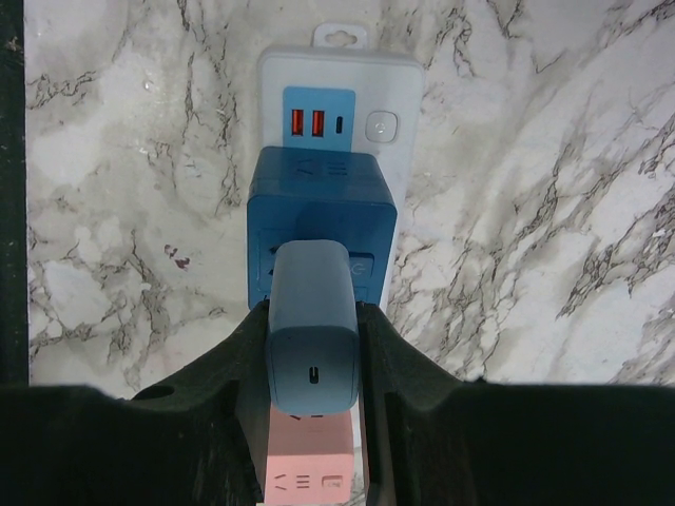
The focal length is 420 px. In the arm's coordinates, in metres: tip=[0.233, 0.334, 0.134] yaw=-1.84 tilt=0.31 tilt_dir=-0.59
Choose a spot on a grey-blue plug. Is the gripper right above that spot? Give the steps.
Grey-blue plug: at (308, 278)
Going straight down, the gripper lands at: (324, 310)
Gap right in the image ≈ -0.004 m
Gap up in the image ≈ 0.019 m
Image right, in the arm's axes = (cos(yaw), sin(yaw)) = (cos(-1.84), sin(-1.84)) = (-0.266, -0.964)
Image up, in the arm's axes = (-sin(yaw), cos(yaw)) = (0.964, -0.266)
Move = gap right × image right + gap up × image up = -0.004 × (-0.266, -0.964) + 0.019 × (0.964, -0.266) = (0.019, -0.001) m
Goal = tip + move = (0.233, 0.334) + (0.019, -0.001) = (0.252, 0.333) m
Length of the move = √(0.019² + (-0.001)²) = 0.019 m
Lined up (within 0.02 m)? 0.019 < 0.02, so yes
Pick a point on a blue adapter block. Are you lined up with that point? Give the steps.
Blue adapter block: at (322, 194)
Going straight down, the gripper lands at: (324, 310)
Gap right in the image ≈ 0.003 m
Gap up in the image ≈ 0.030 m
Image right, in the arm's axes = (cos(yaw), sin(yaw)) = (cos(-1.84), sin(-1.84)) = (-0.266, -0.964)
Image up, in the arm's axes = (-sin(yaw), cos(yaw)) = (0.964, -0.266)
Move = gap right × image right + gap up × image up = 0.003 × (-0.266, -0.964) + 0.030 × (0.964, -0.266) = (0.028, -0.011) m
Goal = tip + move = (0.233, 0.334) + (0.028, -0.011) = (0.261, 0.323) m
Length of the move = √(0.028² + (-0.011)²) = 0.030 m
Lined up (within 0.02 m)? 0.030 ≥ 0.02, so no
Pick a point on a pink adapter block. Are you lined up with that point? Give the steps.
Pink adapter block: at (308, 464)
Going straight down, the gripper lands at: (324, 310)
Gap right in the image ≈ -0.014 m
Gap up in the image ≈ -0.146 m
Image right, in the arm's axes = (cos(yaw), sin(yaw)) = (cos(-1.84), sin(-1.84)) = (-0.266, -0.964)
Image up, in the arm's axes = (-sin(yaw), cos(yaw)) = (0.964, -0.266)
Move = gap right × image right + gap up × image up = -0.014 × (-0.266, -0.964) + (-0.146) × (0.964, -0.266) = (-0.137, 0.052) m
Goal = tip + move = (0.233, 0.334) + (-0.137, 0.052) = (0.096, 0.386) m
Length of the move = √((-0.137)² + 0.052²) = 0.147 m
Lined up (within 0.02 m)? 0.147 ≥ 0.02, so no
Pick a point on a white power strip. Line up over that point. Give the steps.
White power strip: at (338, 79)
Going straight down, the gripper lands at: (324, 310)
Gap right in the image ≈ 0.015 m
Gap up in the image ≈ 0.062 m
Image right, in the arm's axes = (cos(yaw), sin(yaw)) = (cos(-1.84), sin(-1.84)) = (-0.266, -0.964)
Image up, in the arm's axes = (-sin(yaw), cos(yaw)) = (0.964, -0.266)
Move = gap right × image right + gap up × image up = 0.015 × (-0.266, -0.964) + 0.062 × (0.964, -0.266) = (0.056, -0.031) m
Goal = tip + move = (0.233, 0.334) + (0.056, -0.031) = (0.289, 0.303) m
Length of the move = √(0.056² + (-0.031)²) = 0.064 m
Already lined up (within 0.02 m)? 0.064 ≥ 0.02, so no
